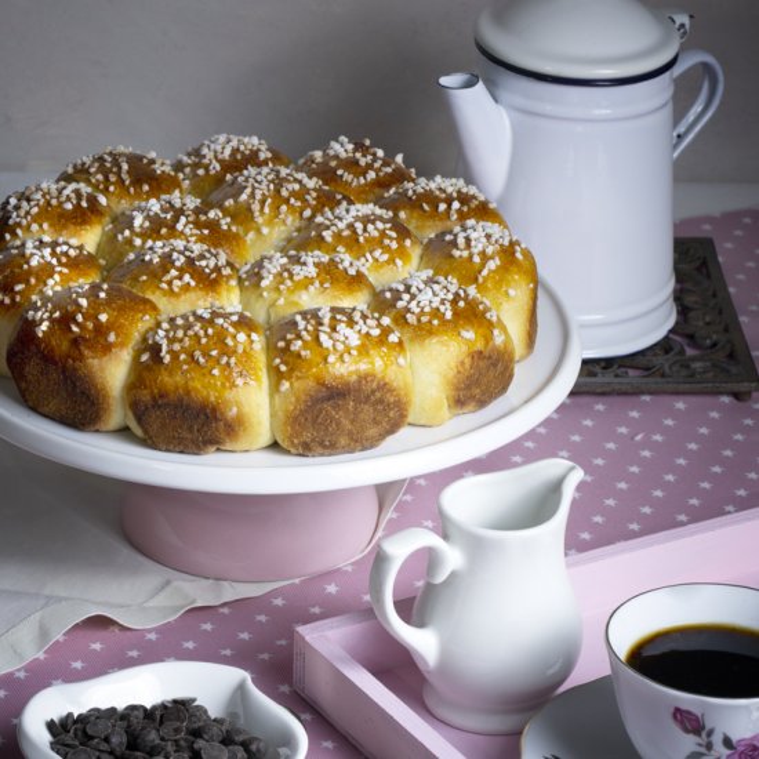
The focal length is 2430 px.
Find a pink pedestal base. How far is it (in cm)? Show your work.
Pixel: (251, 531)
Edge pixels: (124, 529), (376, 531)
Size in the image = √((376 - 124)² + (531 - 529)²) = 252 px
Physical size ≈ 12.7 cm
Distance = focal length × physical size / size in the image = 2430 × 12.7 / 252 = 122.5 cm
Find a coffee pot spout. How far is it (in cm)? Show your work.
Pixel: (479, 131)
Edge pixels: (461, 73), (497, 199)
Size in the image = √((497 - 461)² + (199 - 73)²) = 131 px
Physical size ≈ 7.4 cm
Distance = focal length × physical size / size in the image = 2430 × 7.4 / 131 = 137.3 cm
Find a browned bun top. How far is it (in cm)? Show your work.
Pixel: (447, 345)
Edge pixels: (413, 275), (480, 407)
Size in the image = √((480 - 413)² + (407 - 275)²) = 148 px
Physical size ≈ 7.2 cm
Distance = focal length × physical size / size in the image = 2430 × 7.2 / 148 = 118.2 cm
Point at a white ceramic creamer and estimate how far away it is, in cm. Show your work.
Pixel: (489, 596)
Edge pixels: (469, 729), (511, 469)
Size in the image = √((511 - 469)² + (729 - 469)²) = 263 px
Physical size ≈ 11.6 cm
Distance = focal length × physical size / size in the image = 2430 × 11.6 / 263 = 107.2 cm
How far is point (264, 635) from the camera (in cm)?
119.2
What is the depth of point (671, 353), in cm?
147.4
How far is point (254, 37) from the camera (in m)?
1.747
